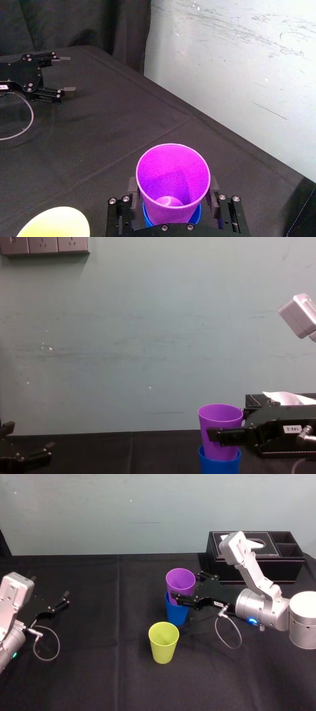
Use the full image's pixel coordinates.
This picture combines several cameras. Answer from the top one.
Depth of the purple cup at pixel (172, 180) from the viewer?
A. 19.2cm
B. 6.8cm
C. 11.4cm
A
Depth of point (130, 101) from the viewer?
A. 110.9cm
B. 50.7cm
B
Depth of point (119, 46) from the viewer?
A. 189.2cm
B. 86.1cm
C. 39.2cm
B
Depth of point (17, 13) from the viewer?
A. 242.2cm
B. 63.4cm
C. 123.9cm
B
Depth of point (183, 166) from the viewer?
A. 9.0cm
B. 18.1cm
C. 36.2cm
B
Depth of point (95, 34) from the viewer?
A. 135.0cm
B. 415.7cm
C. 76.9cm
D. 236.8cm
C
